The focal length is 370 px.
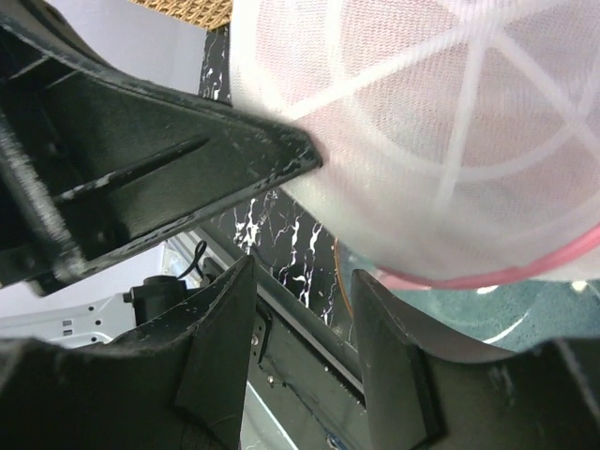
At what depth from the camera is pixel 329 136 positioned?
0.12 metres

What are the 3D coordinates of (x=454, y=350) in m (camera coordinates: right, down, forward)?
(0.028, 0.022, 0.067)

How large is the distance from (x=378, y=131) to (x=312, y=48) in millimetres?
32

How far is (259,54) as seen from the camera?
119 mm

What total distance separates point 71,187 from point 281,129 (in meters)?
0.07

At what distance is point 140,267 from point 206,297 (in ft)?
2.41

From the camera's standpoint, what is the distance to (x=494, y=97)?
0.335ft

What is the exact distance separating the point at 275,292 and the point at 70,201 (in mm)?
374

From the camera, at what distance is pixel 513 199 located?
0.378 ft

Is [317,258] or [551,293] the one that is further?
[317,258]

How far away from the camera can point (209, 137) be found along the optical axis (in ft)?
0.36

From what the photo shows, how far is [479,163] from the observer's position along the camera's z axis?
0.11 metres

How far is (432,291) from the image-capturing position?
282 mm

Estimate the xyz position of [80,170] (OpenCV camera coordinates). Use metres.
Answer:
(-0.069, -0.018, 0.113)

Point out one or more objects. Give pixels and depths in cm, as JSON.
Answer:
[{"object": "bag", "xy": [450, 123], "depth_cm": 10.7}]

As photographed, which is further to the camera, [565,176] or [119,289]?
[119,289]

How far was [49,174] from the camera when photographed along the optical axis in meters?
0.10
